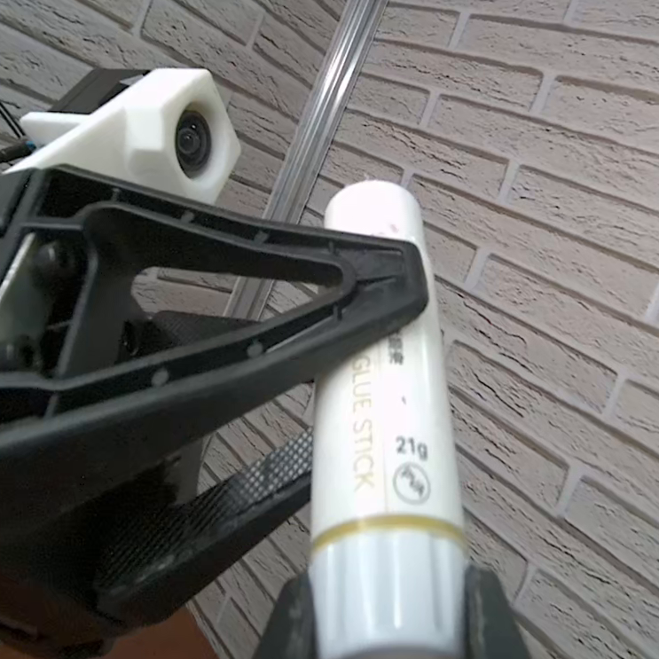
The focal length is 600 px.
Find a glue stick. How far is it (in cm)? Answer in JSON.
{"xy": [388, 551], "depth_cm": 8.5}
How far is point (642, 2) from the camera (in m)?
0.623
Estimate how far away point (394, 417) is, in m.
0.098
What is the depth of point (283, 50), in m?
0.779
